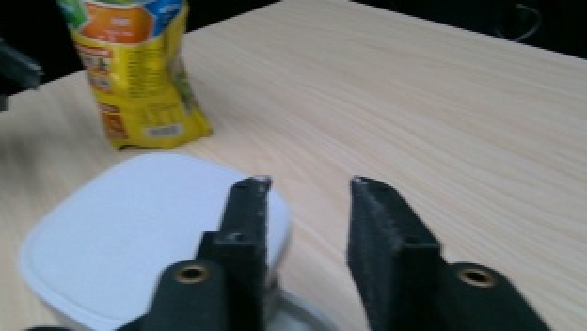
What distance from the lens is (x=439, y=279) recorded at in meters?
0.07

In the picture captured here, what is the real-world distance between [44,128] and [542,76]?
520 mm

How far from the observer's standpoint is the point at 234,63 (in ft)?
1.67

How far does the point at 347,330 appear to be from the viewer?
0.736 feet

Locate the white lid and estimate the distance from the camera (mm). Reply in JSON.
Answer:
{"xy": [143, 226], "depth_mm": 138}

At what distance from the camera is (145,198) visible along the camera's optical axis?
150 mm

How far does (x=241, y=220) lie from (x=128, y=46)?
0.28 m

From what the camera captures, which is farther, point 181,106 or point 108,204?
point 181,106

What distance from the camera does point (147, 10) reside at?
30.9 cm

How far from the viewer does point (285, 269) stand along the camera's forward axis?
258 millimetres

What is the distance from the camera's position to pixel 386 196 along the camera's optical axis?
0.09m

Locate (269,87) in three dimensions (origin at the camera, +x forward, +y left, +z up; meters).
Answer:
(0.453, 0.027, 0.086)

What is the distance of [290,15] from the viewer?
24.57 inches

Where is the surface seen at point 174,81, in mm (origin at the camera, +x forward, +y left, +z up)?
(348, 103, 72)

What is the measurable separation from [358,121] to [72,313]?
0.31 metres

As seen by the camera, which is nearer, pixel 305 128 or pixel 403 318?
pixel 403 318

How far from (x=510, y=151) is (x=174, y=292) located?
0.34 metres

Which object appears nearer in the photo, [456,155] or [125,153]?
[456,155]
